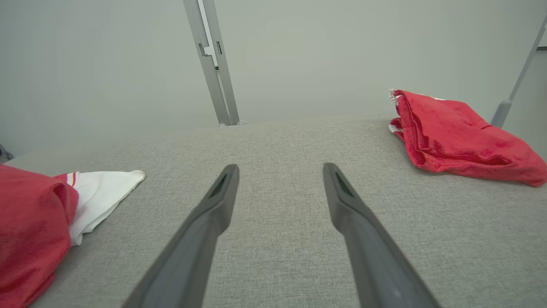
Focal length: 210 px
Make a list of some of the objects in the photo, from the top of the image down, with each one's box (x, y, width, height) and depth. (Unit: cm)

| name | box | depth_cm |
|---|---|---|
| red cloth | [390, 90, 157, 97] | 26.1 |
| white cloth | [67, 170, 77, 76] | 28.6 |

